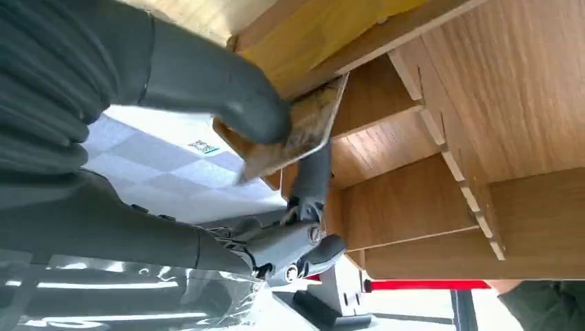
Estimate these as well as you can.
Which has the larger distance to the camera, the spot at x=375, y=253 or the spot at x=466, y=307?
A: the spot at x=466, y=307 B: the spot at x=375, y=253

A: the spot at x=466, y=307

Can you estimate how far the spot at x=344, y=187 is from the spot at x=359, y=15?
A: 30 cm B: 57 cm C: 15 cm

C: 15 cm

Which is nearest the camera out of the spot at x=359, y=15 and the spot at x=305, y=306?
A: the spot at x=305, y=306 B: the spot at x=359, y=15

B: the spot at x=359, y=15

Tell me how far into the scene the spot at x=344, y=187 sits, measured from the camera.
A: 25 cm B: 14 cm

A: 25 cm

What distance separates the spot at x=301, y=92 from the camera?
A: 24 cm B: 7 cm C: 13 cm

C: 13 cm

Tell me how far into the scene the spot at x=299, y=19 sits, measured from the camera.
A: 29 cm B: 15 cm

B: 15 cm

